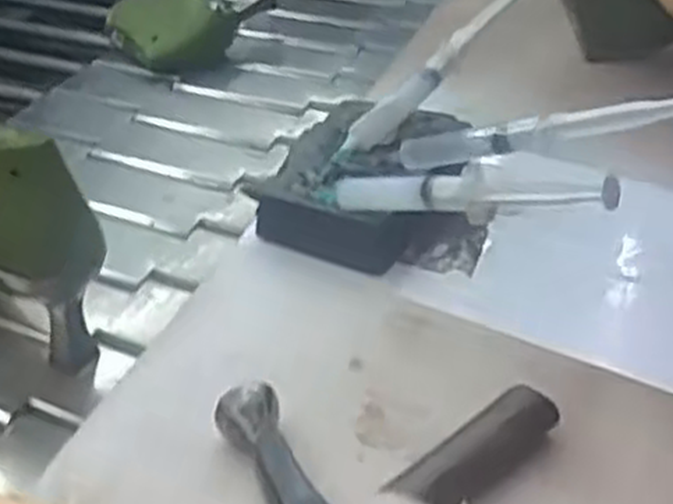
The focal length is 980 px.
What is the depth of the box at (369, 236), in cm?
56.6
